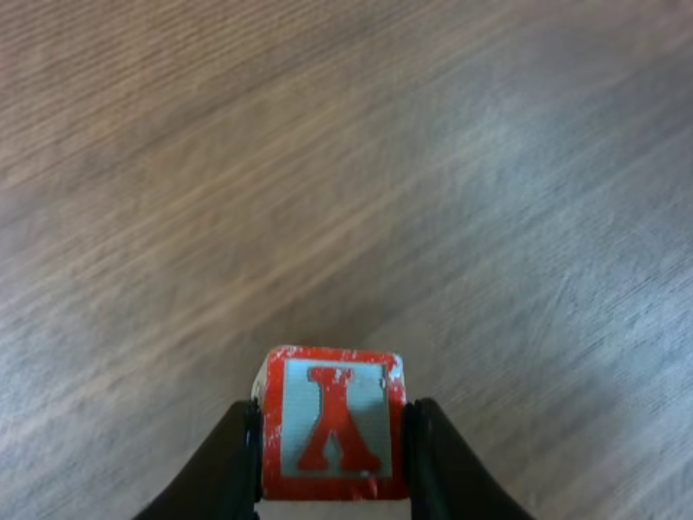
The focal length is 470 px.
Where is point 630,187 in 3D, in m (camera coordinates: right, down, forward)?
(0.091, -0.023, 0.151)

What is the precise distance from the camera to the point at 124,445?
0.386ft

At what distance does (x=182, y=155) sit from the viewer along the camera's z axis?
0.119m

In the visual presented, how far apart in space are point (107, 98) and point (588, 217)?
0.465 ft

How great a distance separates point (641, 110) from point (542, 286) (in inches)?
2.63

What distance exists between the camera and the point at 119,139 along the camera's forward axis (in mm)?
116

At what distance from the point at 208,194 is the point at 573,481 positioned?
0.142 meters

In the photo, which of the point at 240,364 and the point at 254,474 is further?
the point at 240,364

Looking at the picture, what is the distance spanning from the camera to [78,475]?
0.115 m

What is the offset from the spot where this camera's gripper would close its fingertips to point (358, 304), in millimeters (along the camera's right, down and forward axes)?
(6, -22, 36)

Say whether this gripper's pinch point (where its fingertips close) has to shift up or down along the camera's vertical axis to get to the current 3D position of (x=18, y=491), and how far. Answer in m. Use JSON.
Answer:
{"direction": "down", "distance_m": 0.023}

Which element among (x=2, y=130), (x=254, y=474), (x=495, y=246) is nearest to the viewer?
(x=254, y=474)

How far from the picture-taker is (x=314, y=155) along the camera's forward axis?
12.7 cm

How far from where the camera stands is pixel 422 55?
0.134 m

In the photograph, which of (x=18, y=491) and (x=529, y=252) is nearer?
(x=18, y=491)

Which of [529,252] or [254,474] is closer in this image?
[254,474]

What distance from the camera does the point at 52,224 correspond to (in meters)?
0.113

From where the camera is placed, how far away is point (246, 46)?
12.2cm

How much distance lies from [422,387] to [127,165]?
100 millimetres

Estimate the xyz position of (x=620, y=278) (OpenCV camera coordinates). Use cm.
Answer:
(8.8, 0.6, 15.1)

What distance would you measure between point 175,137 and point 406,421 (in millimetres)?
88

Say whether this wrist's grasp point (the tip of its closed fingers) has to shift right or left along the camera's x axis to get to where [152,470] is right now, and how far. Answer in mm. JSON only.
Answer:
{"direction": "left", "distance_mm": 48}

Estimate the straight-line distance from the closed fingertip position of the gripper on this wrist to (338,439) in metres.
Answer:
0.003

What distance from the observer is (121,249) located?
0.117 meters

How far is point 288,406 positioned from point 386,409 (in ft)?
0.068

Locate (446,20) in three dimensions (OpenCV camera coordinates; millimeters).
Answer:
(29, -69, 135)

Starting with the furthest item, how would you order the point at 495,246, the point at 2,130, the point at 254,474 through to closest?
the point at 495,246, the point at 2,130, the point at 254,474
